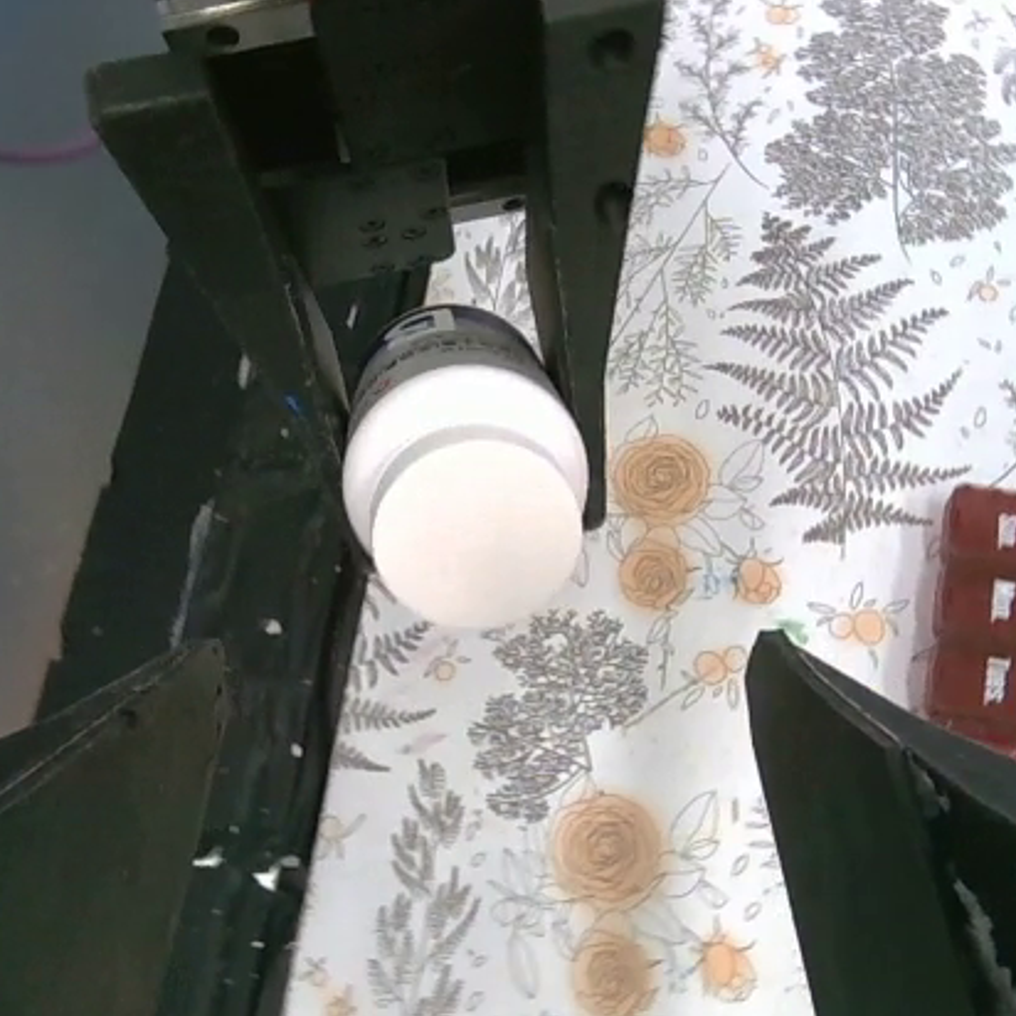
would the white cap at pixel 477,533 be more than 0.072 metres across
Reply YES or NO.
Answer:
NO
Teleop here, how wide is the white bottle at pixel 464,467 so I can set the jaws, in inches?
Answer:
The white bottle at pixel 464,467: about 1.9 inches.
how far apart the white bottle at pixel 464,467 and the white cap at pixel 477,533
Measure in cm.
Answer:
Around 1.3 centimetres.
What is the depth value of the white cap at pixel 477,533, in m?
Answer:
The white cap at pixel 477,533 sits about 0.176 metres away.
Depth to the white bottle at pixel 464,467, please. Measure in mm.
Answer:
Depth: 172 millimetres.
